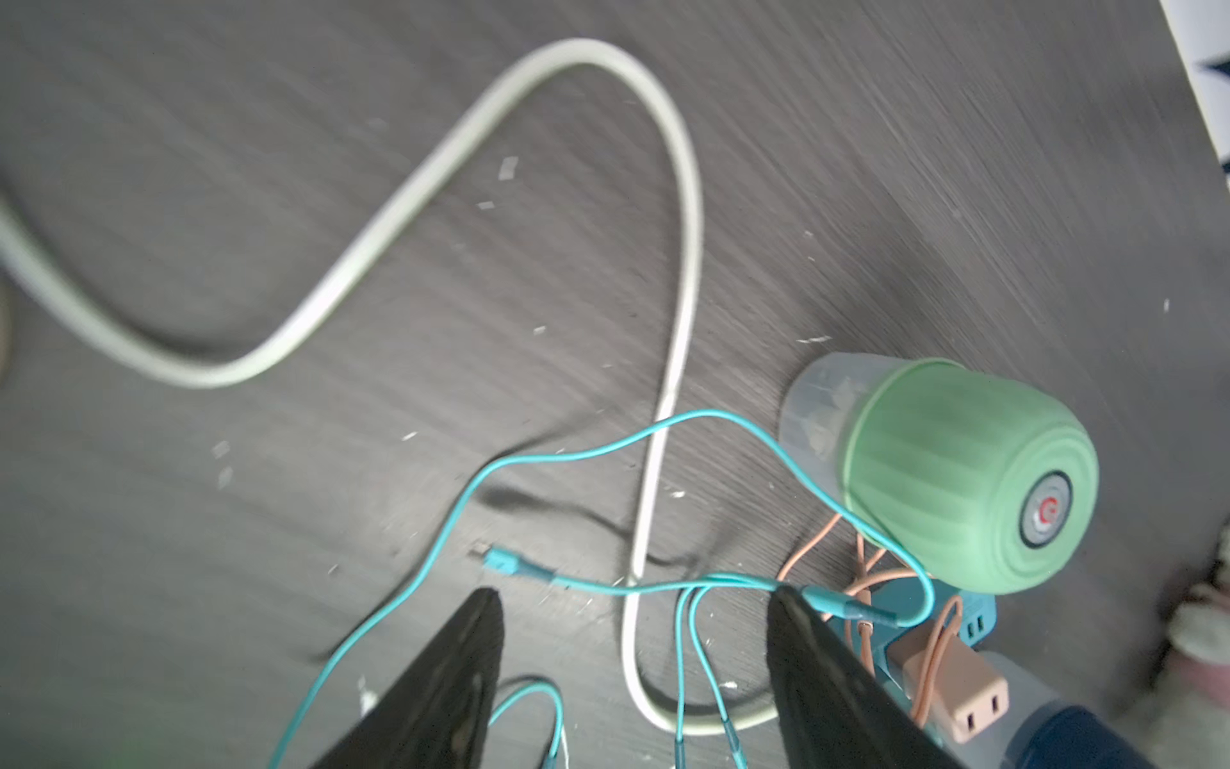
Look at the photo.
Would a ruler show the mint green grinder as wider than 0.1 metres? no
How far into the scene is the mint green grinder, counting from the camera in m? No need to be exact. 0.16 metres
